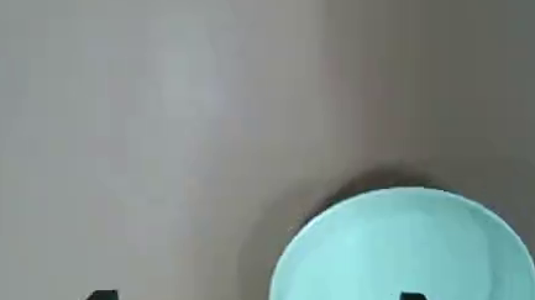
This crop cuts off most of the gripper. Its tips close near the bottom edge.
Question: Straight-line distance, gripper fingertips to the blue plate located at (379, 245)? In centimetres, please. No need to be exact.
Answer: 21 centimetres

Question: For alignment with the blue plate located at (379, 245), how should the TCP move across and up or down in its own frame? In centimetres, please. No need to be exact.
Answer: 7 centimetres right and 5 centimetres down

